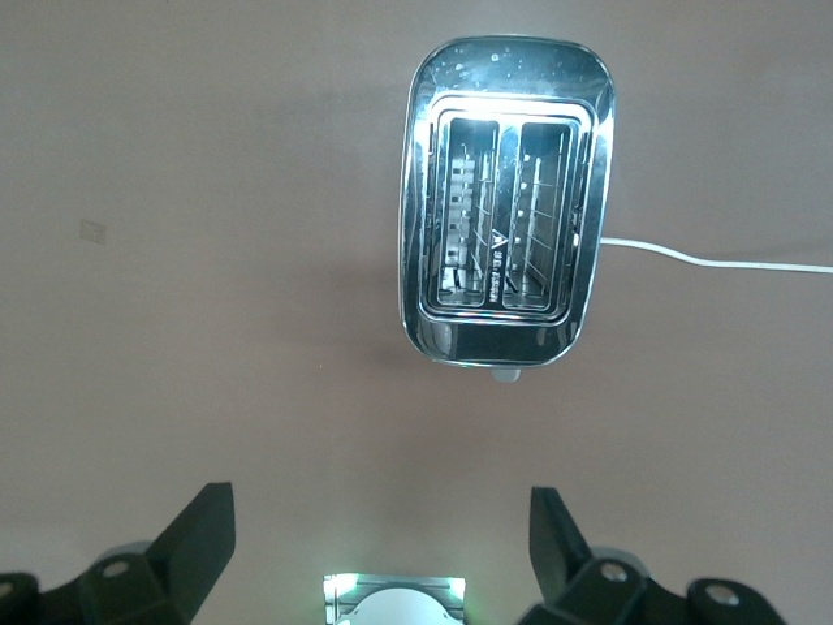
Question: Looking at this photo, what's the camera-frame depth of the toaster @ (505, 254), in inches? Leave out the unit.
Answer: 15.4

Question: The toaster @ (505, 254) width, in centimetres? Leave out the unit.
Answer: 15.5

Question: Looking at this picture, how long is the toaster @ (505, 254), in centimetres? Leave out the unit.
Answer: 24.6

